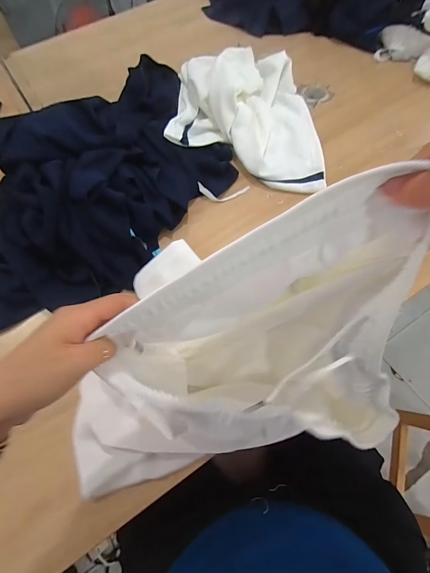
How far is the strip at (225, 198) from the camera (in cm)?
59.3
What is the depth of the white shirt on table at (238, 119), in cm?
62.9
